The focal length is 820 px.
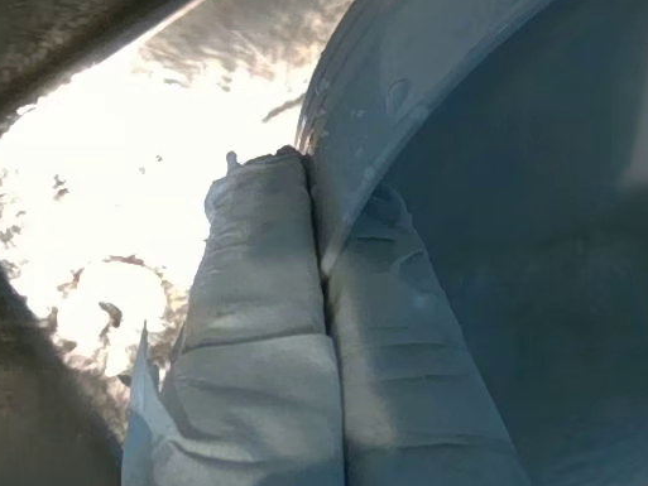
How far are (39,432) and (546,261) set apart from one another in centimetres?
30.4

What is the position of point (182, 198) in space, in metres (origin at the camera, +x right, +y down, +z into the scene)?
(-0.082, -0.025, 0.461)

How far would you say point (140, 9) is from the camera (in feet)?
1.449

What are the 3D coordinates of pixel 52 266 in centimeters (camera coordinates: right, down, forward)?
(-15.6, 1.4, 45.0)

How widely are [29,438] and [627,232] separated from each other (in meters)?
0.310

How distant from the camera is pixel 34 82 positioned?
17.32 inches

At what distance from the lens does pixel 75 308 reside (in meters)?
0.452

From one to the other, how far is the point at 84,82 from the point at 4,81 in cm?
5.2

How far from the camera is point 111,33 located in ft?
1.458

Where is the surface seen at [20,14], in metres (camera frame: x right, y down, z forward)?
(-0.136, -0.102, 0.348)

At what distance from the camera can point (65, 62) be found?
0.442 meters

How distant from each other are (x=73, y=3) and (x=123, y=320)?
0.179 metres

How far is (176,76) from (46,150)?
0.086 meters

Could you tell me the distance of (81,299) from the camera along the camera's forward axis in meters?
0.453

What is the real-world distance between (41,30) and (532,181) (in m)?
0.296

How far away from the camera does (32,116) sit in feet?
1.464

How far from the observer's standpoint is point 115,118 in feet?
1.485

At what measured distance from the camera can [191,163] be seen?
45.9cm
